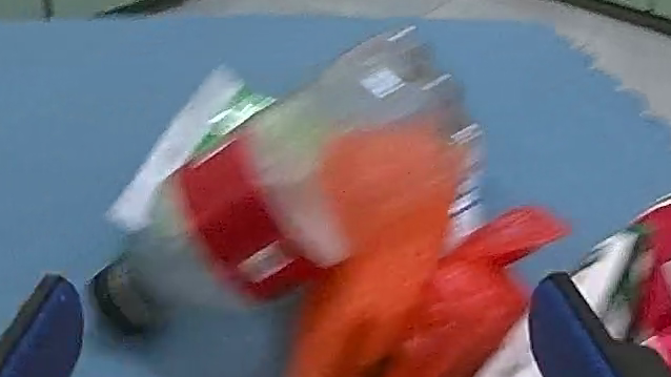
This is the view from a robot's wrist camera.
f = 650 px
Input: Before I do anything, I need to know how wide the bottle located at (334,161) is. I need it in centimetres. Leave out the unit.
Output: 5.6
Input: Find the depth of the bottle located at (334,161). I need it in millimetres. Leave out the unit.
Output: 211
